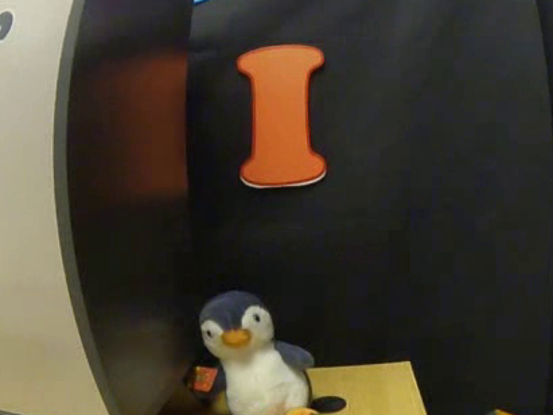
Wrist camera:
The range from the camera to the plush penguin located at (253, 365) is 0.544 meters.
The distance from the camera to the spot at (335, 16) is 0.827 meters.
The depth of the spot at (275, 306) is 0.877 meters.
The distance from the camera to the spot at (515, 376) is 0.759 meters.
